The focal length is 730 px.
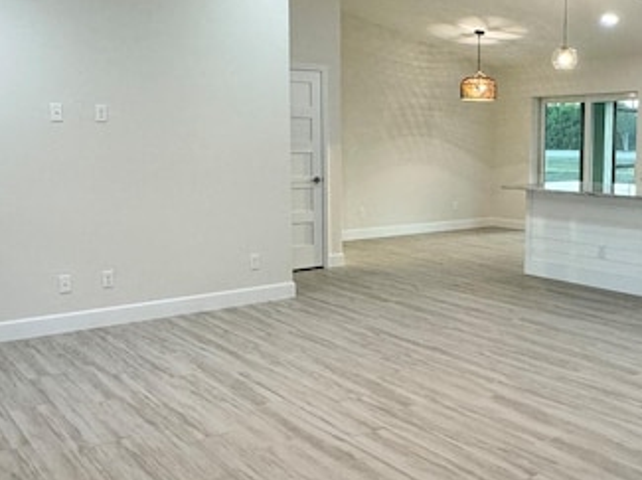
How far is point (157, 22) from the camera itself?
549cm

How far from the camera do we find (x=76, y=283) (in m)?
5.39

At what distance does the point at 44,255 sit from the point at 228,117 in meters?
1.69

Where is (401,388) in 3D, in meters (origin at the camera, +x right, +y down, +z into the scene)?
(0.45, 0.80, 3.96)

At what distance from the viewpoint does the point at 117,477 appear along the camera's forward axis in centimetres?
305

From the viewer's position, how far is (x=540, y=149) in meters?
10.6

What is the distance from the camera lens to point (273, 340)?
5.00 meters

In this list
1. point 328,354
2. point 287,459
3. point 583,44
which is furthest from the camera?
point 583,44

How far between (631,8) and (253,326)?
17.4 ft

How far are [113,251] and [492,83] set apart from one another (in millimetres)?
5891

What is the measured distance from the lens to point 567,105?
1031cm

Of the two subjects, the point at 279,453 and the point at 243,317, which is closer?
the point at 279,453

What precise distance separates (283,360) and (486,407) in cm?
142

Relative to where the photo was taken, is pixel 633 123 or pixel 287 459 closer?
pixel 287 459

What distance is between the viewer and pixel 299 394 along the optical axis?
393 cm

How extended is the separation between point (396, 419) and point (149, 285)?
2748mm

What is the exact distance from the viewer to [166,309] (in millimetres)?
5723

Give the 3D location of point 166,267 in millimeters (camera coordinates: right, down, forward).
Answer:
(-1154, 204, 5715)

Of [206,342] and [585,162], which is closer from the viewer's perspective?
[206,342]

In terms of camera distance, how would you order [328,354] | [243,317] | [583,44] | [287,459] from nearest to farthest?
[287,459]
[328,354]
[243,317]
[583,44]

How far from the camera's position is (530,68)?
10.4 metres

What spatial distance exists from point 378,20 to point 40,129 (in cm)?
549

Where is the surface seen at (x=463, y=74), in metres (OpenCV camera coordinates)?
(2.14, -2.49, 10.69)
